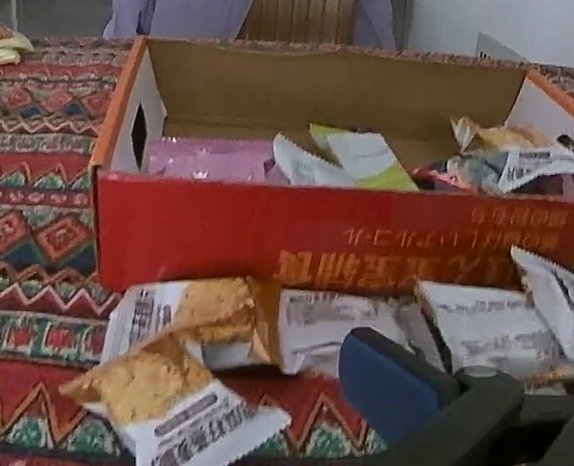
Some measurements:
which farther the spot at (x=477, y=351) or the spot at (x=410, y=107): The spot at (x=410, y=107).
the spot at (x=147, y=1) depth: 121.5 cm.
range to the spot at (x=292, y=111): 51.3 cm.
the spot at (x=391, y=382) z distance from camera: 12.1 cm.
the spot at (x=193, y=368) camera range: 23.4 cm.
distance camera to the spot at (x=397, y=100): 51.8 cm.
